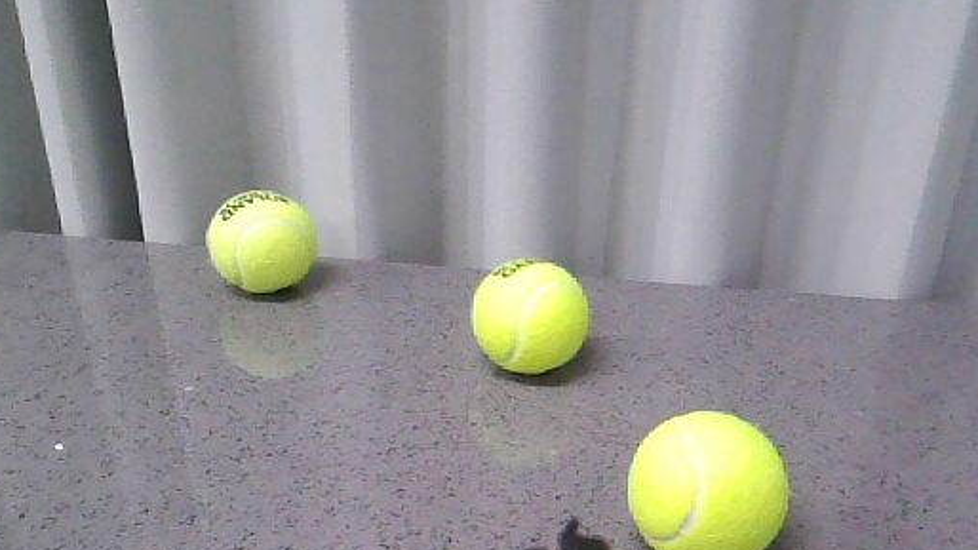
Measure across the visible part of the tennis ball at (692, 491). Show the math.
Physical span ≈ 6.5 cm
Edges: (628, 491), (788, 491)
Apparent span = 788 − 628 = 160 px
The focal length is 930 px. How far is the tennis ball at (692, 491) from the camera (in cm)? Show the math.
Depth = focal length × physical span ÷ apparent span = 930 × 6.5 ÷ 160 = 37.8 cm
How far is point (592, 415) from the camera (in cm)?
50.9
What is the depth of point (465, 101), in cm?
65.9
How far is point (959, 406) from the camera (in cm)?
53.8
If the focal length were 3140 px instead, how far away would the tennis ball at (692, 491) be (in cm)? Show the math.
Depth = focal length × physical span ÷ apparent span = 3140 × 6.5 ÷ 160 = 127.6 cm
